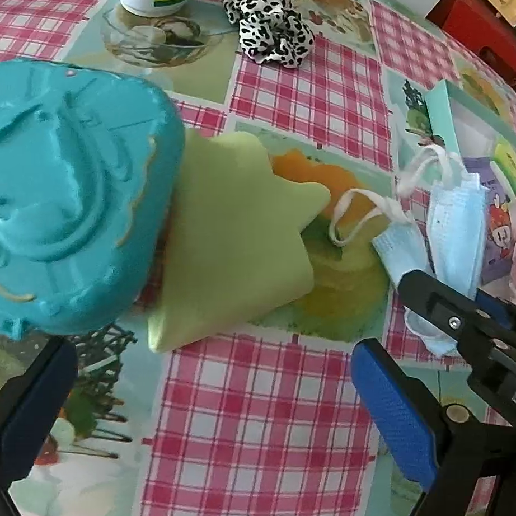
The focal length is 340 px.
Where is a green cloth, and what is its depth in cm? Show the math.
Pixel: (242, 247)
Opposite edges: (217, 334), (265, 148)
Span in pixels = √((265 − 217)² + (334 − 148)²) = 192 px
Real span ≈ 8.8 cm
Distance = focal length × real span / span in pixels = 340 × 8.8 / 192 = 15.6 cm
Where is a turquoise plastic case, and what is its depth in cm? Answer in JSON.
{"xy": [40, 202], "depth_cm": 7.7}
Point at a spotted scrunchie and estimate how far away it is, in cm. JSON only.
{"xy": [267, 20], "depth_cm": 19.3}
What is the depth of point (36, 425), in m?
0.074
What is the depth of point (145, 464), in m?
0.136
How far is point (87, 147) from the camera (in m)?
0.084
